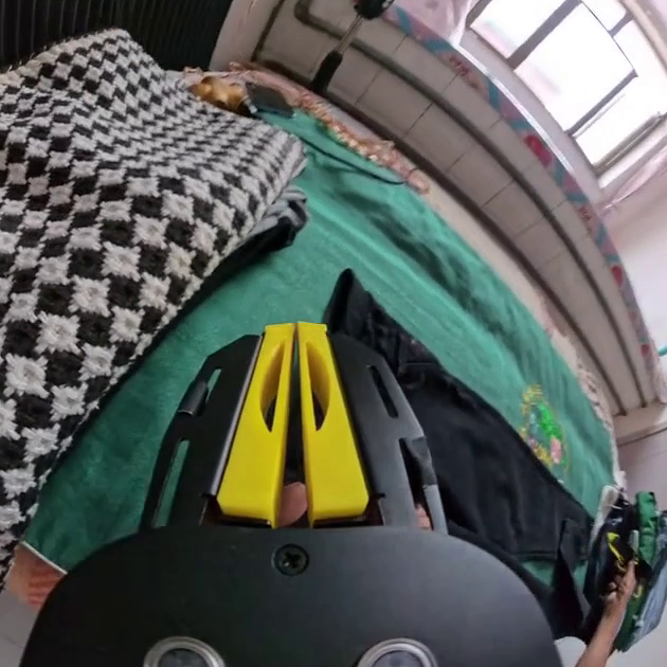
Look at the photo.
Prompt: how far away is the point at (494, 160) from the camera in this shot
A) 2022 mm
B) 1082 mm
Response: B) 1082 mm

Prompt: How do the point at (475, 253) and the point at (256, 466) compare, which is closer to the camera?
A) the point at (475, 253)
B) the point at (256, 466)
Response: B) the point at (256, 466)

Prompt: which of the point at (323, 83) and the point at (492, 484) does the camera see from farther away
A) the point at (492, 484)
B) the point at (323, 83)
Response: B) the point at (323, 83)

Prompt: Say the depth of the point at (557, 406).
A) 325 mm
B) 697 mm
Response: B) 697 mm

Prompt: In this picture, how far from the camera is the point at (429, 208)?
A) 1109 mm
B) 677 mm
C) 1816 mm
Response: B) 677 mm

